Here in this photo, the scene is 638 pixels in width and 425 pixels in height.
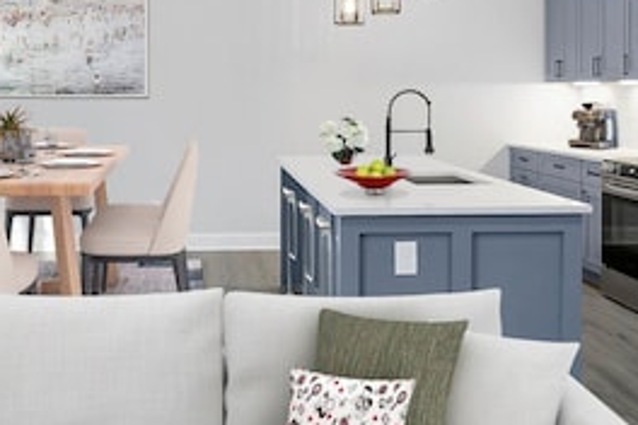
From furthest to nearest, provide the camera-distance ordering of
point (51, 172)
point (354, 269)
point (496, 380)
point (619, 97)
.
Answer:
1. point (619, 97)
2. point (51, 172)
3. point (354, 269)
4. point (496, 380)

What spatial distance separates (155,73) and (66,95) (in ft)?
2.45

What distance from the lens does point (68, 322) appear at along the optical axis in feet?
7.31

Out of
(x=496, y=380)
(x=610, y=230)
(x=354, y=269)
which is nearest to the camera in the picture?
(x=496, y=380)

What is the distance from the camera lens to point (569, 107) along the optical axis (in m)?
7.30

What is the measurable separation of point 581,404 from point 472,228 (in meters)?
1.34

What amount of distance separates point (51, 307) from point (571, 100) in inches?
228

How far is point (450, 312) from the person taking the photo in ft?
7.41

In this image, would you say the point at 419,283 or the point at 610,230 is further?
the point at 610,230

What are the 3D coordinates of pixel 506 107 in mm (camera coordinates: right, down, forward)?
(1487, -859, 7259)

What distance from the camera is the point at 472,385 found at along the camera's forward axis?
214 centimetres

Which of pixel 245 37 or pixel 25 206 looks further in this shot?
pixel 245 37

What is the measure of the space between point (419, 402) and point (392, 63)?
5324mm

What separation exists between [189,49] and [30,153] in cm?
254

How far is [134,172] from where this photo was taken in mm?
6990

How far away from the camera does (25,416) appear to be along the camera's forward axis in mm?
2178

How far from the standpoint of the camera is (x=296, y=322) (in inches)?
87.8

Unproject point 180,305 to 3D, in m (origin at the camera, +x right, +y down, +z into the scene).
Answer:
(-0.36, 0.24, 2.28)

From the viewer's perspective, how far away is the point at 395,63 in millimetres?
7117

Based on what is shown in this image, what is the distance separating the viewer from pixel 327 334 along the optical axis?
2.15 m

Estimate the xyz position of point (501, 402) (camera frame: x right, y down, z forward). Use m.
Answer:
(0.41, 0.42, 2.11)

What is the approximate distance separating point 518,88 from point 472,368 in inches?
213

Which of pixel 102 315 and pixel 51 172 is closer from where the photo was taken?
pixel 102 315
